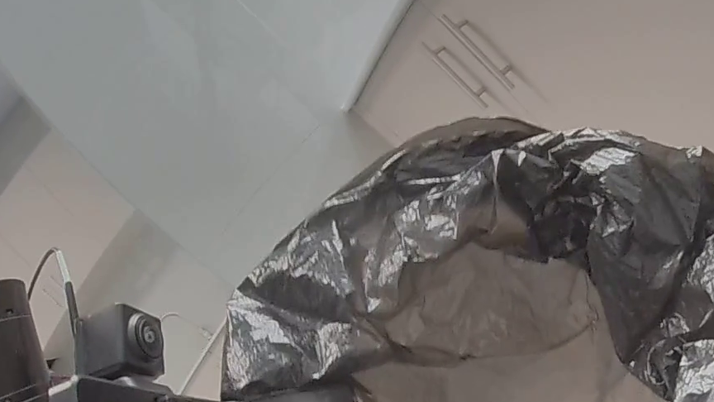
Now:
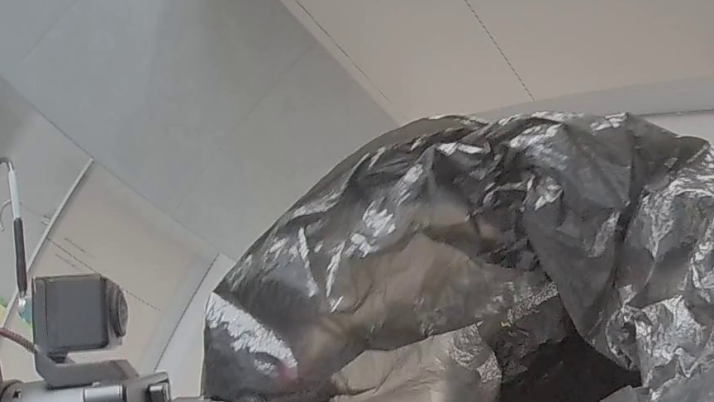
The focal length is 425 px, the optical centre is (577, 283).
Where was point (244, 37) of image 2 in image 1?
hidden
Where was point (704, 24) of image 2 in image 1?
out of view
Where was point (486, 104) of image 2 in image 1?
hidden
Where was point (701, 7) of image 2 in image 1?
out of view
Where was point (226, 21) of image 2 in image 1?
hidden
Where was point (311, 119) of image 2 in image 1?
hidden
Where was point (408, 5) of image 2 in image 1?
hidden
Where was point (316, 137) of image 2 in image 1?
hidden
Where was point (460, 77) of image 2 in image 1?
hidden
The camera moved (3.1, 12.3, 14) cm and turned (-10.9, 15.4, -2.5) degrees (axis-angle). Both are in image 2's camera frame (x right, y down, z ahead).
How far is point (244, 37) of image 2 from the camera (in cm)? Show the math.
In image 1: hidden, so can't triangulate
Depth ≈ 60.8 cm
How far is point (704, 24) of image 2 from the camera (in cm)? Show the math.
In image 1: out of view, so can't triangulate
Depth ≈ 47.8 cm
